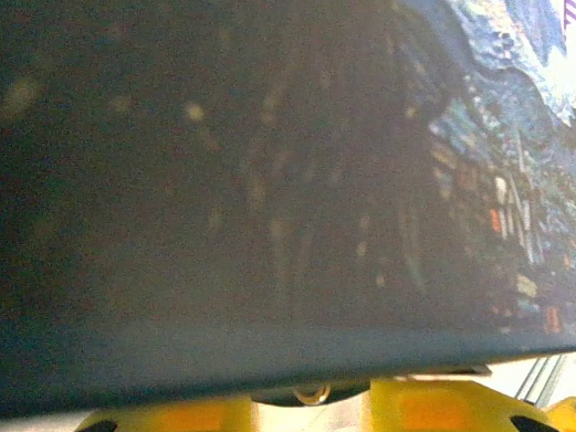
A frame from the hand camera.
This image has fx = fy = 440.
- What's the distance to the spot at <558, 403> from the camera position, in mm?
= 131
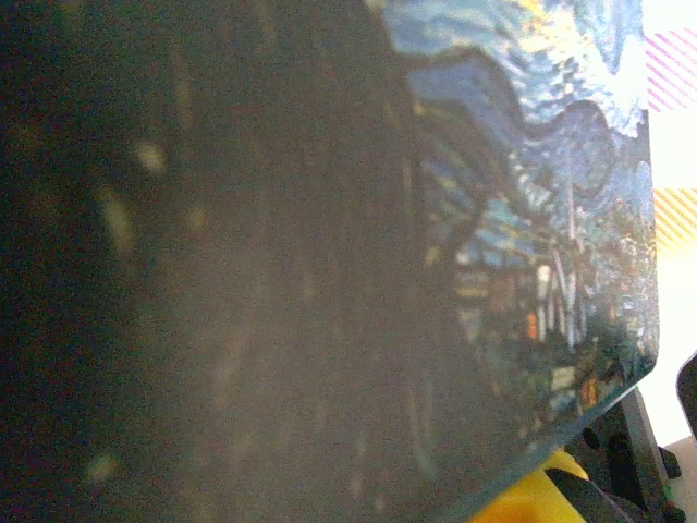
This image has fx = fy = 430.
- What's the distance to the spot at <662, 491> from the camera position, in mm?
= 120
